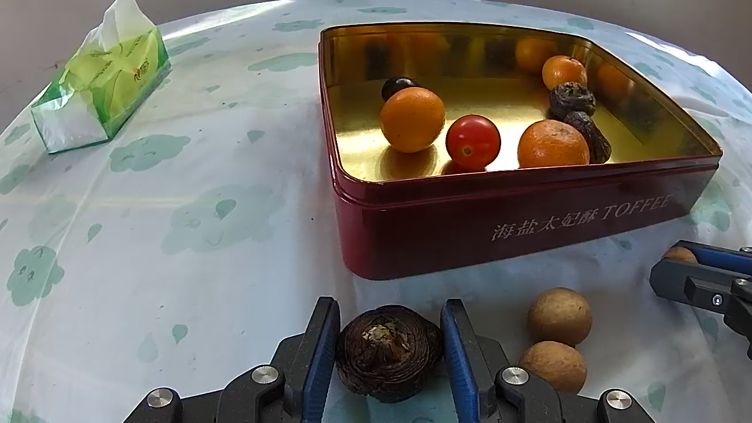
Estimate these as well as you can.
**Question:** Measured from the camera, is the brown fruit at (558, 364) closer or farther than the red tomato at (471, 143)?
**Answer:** closer

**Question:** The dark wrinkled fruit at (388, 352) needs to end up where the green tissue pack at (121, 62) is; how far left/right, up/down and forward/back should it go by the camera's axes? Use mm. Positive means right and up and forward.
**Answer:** [-232, 174, 121]

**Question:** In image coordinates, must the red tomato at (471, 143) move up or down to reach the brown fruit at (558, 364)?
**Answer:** down

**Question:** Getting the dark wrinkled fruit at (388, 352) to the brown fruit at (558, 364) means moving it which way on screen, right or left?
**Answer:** right

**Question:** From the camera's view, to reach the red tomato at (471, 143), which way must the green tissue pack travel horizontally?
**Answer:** right

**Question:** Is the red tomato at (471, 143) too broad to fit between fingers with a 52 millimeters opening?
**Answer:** no

